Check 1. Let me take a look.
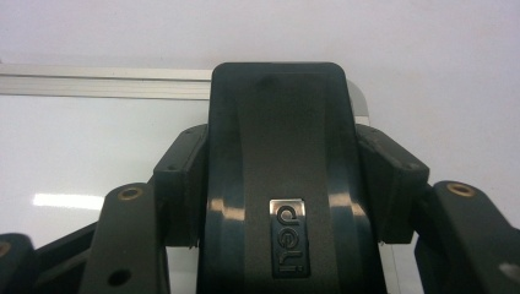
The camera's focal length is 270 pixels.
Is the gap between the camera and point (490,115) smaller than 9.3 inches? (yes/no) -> Yes.
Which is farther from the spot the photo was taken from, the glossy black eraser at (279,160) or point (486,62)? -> Point (486,62).
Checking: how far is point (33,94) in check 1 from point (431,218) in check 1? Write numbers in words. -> Seven inches.
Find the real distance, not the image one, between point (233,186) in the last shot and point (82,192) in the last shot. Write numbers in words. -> Three inches.
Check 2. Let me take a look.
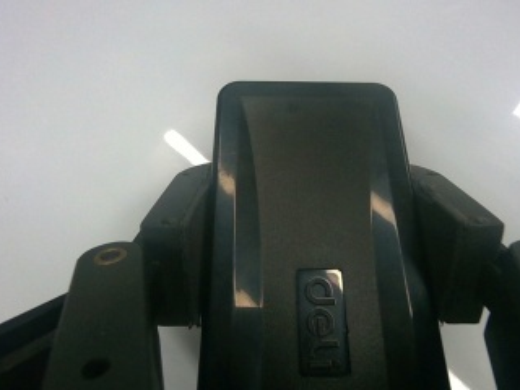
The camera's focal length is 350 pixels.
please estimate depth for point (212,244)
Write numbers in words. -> Three inches.
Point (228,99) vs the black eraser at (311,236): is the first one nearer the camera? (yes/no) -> No.
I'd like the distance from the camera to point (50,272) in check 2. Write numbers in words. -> Six inches.
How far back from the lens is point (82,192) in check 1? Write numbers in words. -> Four inches.
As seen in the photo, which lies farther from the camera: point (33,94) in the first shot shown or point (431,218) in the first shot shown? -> Point (33,94) in the first shot shown.
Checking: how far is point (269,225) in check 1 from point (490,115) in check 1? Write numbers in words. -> Six inches.
